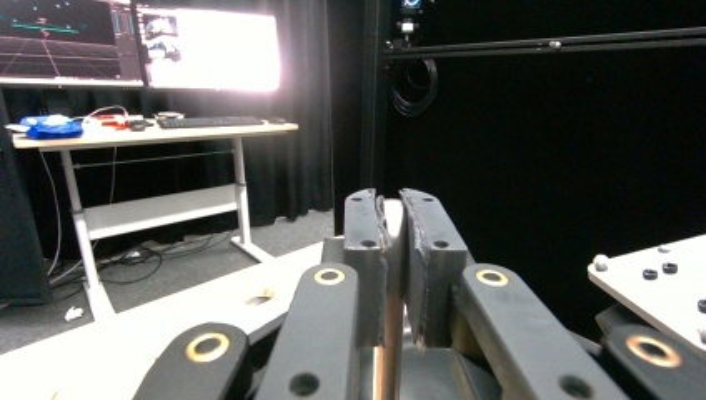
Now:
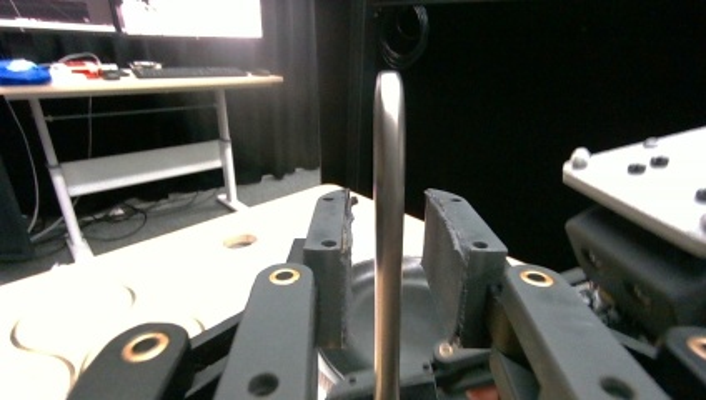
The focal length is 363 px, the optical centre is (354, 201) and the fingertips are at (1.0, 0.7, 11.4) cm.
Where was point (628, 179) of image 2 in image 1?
[643, 283]
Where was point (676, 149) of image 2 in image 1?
[685, 254]
